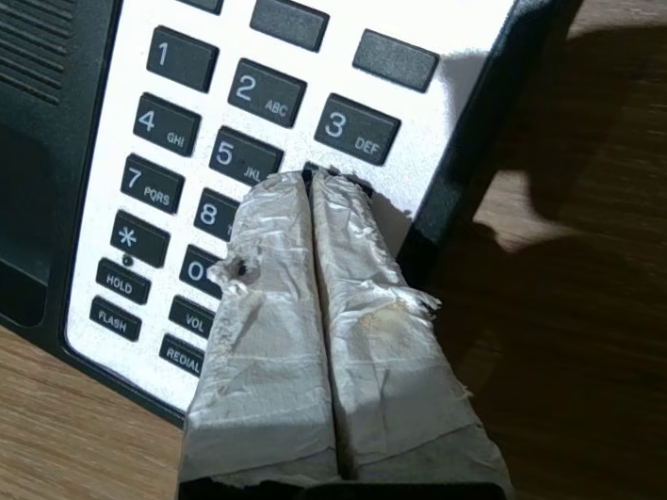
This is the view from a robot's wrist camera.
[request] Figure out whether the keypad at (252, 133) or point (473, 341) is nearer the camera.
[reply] the keypad at (252, 133)
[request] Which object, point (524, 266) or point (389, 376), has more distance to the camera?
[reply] point (524, 266)
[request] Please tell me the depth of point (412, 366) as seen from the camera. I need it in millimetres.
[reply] 84 millimetres
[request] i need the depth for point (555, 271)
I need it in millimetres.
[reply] 157 millimetres
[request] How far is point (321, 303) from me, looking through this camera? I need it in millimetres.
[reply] 96 millimetres
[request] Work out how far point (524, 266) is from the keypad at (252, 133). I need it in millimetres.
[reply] 77 millimetres
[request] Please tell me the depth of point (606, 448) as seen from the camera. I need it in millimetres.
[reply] 167 millimetres
